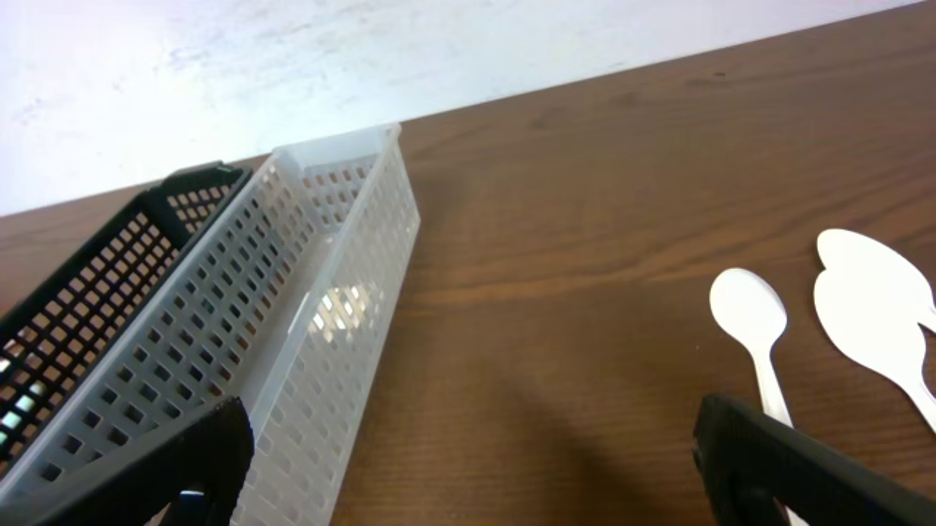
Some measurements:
Left or right of the gripper: the spoon near [872, 333]?
Answer:
right
Left or right of the gripper: the handle near [771, 395]?
Answer:
right
Left or right of the gripper: the white perforated basket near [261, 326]?
Answer:
left
Along the gripper's forward direction, how far do the fingertips have left to the handle near [771, 395]?
Answer:
111 mm
Tell me how much farther the gripper must advance to line up with the spoon near [872, 333].
Answer:
132 mm
Would the gripper still be short of the white perforated basket after advancing 500 mm in the direction it points?
Answer:
no
